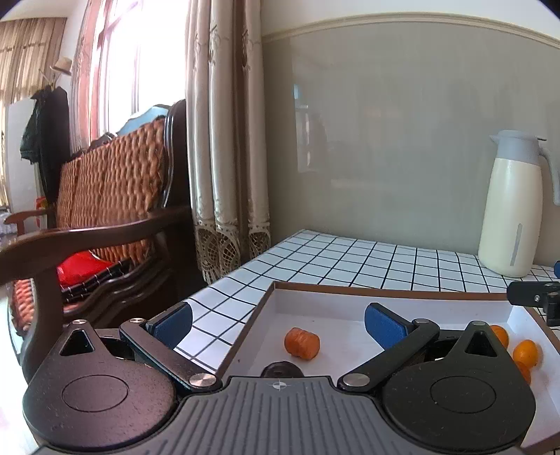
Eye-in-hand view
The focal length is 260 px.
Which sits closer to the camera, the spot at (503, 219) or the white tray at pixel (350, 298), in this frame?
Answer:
Pretty sure it's the white tray at pixel (350, 298).
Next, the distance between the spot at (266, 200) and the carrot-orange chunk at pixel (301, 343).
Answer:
Close to 0.468 m.
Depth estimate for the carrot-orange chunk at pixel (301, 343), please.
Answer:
Depth: 0.234 m.
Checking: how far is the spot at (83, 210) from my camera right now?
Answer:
Estimated at 1.040 m.
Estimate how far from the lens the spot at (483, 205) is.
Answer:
0.435 m.
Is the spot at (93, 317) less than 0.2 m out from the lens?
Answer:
no
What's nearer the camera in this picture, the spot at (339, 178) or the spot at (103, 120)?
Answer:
The spot at (339, 178) is closer.
